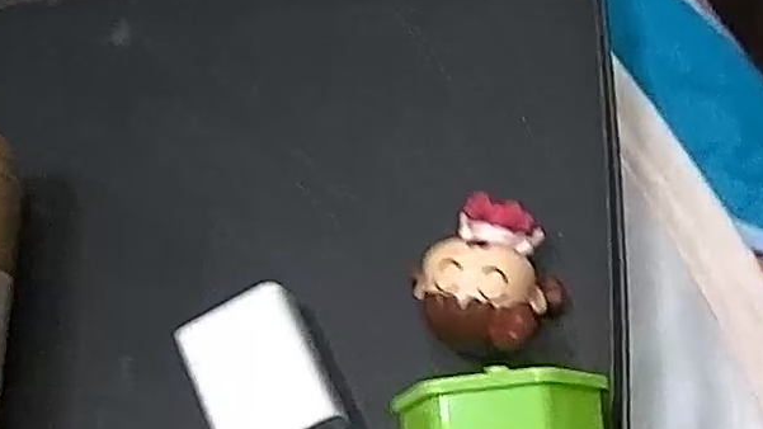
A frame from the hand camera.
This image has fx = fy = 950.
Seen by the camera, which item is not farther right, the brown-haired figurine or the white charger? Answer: the white charger
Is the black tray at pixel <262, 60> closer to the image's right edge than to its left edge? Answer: no
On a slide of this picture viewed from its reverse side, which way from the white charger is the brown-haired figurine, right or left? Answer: left
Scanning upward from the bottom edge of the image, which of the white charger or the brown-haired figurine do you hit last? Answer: the brown-haired figurine
